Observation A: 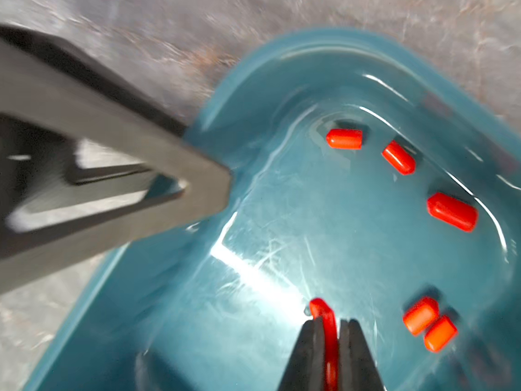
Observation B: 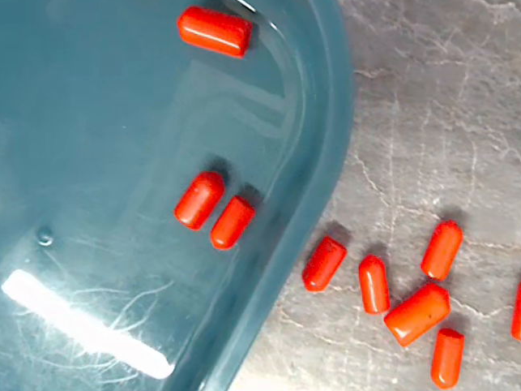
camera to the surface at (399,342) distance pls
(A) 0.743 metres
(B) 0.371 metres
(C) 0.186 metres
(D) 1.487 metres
C
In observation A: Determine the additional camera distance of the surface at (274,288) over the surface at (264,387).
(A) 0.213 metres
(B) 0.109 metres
B
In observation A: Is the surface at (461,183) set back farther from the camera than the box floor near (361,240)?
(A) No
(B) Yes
A
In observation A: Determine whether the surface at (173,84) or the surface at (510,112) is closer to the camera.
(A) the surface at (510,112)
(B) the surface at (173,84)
A
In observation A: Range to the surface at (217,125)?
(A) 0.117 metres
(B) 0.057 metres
A
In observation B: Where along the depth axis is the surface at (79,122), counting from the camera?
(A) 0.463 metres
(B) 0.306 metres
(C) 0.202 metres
C
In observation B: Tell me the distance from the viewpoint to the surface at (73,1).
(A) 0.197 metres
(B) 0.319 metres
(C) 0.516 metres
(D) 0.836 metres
A
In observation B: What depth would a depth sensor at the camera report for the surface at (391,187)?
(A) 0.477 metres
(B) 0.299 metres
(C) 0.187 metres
C
